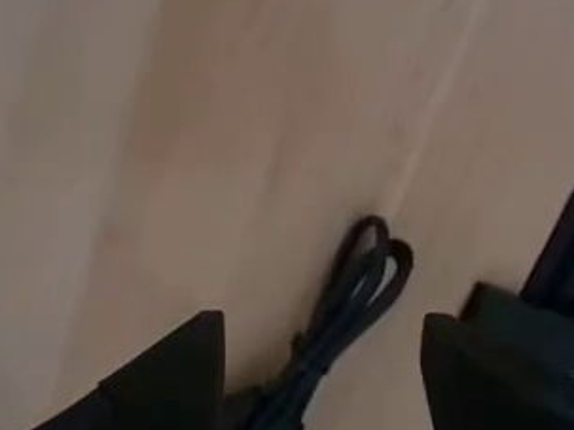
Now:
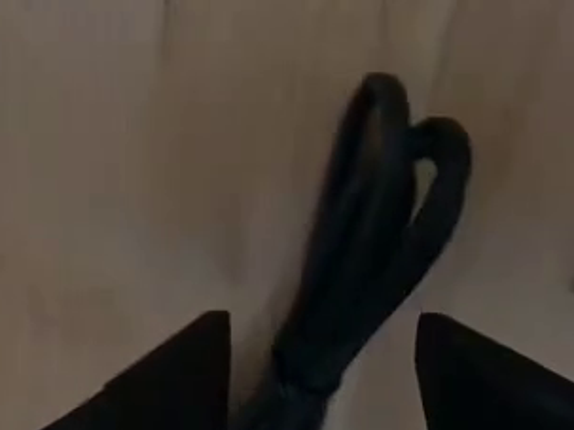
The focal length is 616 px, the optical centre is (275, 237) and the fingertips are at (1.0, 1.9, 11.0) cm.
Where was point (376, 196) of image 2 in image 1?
[365, 271]
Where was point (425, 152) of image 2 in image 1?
[392, 254]
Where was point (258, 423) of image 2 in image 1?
[286, 385]
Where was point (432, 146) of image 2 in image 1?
[395, 253]
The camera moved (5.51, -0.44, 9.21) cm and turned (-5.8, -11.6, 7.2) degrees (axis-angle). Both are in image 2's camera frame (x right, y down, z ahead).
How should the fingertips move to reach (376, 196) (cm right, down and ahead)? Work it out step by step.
In image 1: (365, 271)
Lens distortion: small
Without the rotation = (365, 271) rotated by (5.8, 11.6, -7.2) degrees = (498, 188)
Parallax in x = 498 − 376 = 122 px
Pixels from centre = 498 − 275 = 223 px
Depth = (focal length × move right − pixels from centre × move ahead) ÷ parallax = (616 × 5.51 − 223 × 9.21) ÷ 122 = (3394.16 − 2053.83) ÷ 122 = 1340.33 ÷ 122 = 11.0 cm
Right of the camera = (x − centre x) × depth ÷ focal length = (376 − 275) × 11.0 ÷ 616 = 1.8 cm
Down from the camera = (y − centre y) × depth ÷ focal length = (196 − 237) × 11.0 ÷ 616 = -0.7 cm
From the fingertips = (right, down, depth) − fingertips = (1.8, -0.7, 11.0) − (1.0, 1.9, 11.0) = (0.8, -2.6, 0.0) cm
Between the fingers? no
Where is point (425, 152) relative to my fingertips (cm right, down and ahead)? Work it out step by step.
In image 1: (392, 254)
Lens distortion: small
Without the rotation = (392, 254) rotated by (5.8, 11.6, -7.2) degrees = (526, 167)
Parallax in x = 526 − 425 = 101 px
Pixels from centre = 526 − 275 = 251 px
Depth = (focal length × move right − pixels from centre × move ahead) ÷ parallax = (616 × 5.51 − 251 × 9.21) ÷ 101 = (3394.16 − 2311.71) ÷ 101 = 1082.45 ÷ 101 = 10.7 cm
Right of the camera = (x − centre x) × depth ÷ focal length = (425 − 275) × 10.7 ÷ 616 = 2.6 cm
Down from the camera = (y − centre y) × depth ÷ focal length = (152 − 237) × 10.7 ÷ 616 = -1.5 cm
From the fingertips = (right, down, depth) − fingertips = (2.6, -1.5, 10.7) − (1.0, 1.9, 11.0) = (1.6, -3.4, -0.3) cm
Between the fingers? no
